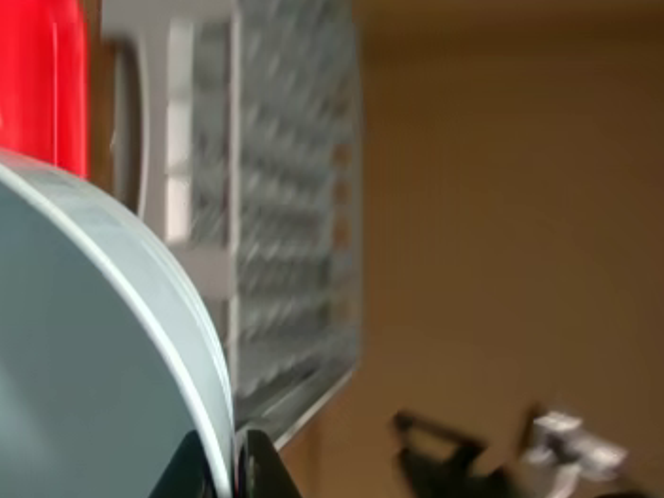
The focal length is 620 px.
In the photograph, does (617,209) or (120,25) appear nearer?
(120,25)

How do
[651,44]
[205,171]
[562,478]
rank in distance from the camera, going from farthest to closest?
[651,44]
[562,478]
[205,171]

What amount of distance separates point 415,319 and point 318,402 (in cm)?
39.2

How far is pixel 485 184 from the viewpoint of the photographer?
37.70 inches

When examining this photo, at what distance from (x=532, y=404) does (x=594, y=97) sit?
44.7 centimetres

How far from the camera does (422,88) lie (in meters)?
0.966

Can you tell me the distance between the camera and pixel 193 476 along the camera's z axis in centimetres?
7.4

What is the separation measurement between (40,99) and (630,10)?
760mm

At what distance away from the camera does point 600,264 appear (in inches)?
36.79

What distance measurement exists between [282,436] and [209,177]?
229mm

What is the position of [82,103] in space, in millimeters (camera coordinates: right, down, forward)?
(-157, -92, 367)

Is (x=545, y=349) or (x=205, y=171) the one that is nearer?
(x=205, y=171)

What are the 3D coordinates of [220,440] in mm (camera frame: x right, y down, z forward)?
(-15, 25, 79)

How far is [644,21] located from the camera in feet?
2.839

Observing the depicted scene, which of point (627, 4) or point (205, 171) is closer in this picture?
point (205, 171)

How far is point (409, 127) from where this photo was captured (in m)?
0.971

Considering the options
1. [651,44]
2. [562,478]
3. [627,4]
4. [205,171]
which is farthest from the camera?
[651,44]

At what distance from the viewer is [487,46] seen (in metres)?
0.932

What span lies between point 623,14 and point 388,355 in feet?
1.850

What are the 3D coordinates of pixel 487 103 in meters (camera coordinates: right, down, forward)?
(0.223, -0.215, 0.951)

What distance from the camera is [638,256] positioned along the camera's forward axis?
923 millimetres

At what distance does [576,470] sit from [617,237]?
537 millimetres

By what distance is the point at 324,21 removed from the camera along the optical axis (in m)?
0.661
